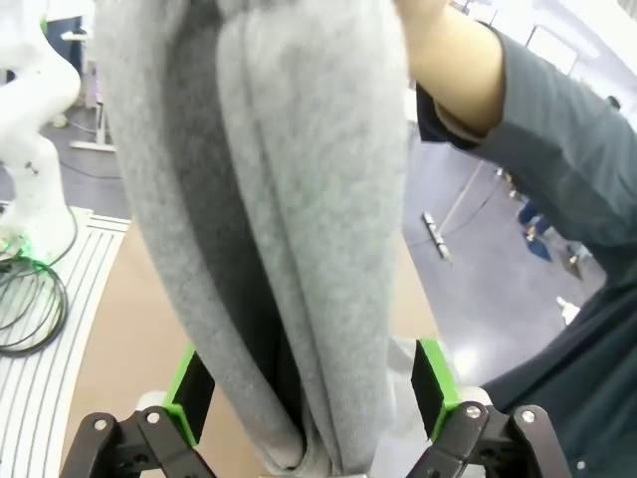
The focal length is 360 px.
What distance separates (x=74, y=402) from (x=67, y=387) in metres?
0.168

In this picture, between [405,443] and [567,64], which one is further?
[567,64]

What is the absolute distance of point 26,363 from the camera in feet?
1.525

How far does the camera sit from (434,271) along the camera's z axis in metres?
2.261

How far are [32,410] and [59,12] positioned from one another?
7.915 feet

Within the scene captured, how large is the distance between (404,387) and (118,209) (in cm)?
188.8

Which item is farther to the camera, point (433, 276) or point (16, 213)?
point (433, 276)

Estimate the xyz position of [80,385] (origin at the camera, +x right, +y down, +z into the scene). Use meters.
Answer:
(-0.313, 0.181, 0.376)

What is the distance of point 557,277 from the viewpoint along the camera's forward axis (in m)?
2.751

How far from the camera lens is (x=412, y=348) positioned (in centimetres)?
59.3

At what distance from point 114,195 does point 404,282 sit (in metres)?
1.885

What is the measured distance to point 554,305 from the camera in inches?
95.22

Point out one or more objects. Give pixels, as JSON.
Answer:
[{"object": "pants", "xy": [290, 199]}]

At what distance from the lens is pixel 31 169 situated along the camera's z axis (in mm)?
496

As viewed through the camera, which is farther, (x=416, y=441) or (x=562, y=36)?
(x=562, y=36)

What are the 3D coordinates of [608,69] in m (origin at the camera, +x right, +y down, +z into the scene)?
(4.294, -2.644, 3.611)

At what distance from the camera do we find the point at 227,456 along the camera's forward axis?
38.3 centimetres

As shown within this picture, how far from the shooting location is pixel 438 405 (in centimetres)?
9.7
